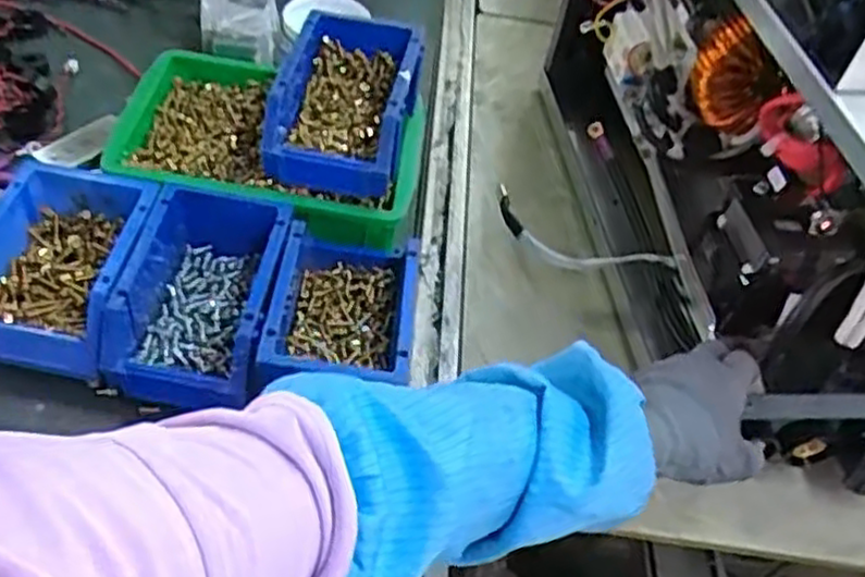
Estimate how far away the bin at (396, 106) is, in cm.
63.7
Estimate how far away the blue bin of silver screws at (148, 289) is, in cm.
58.6
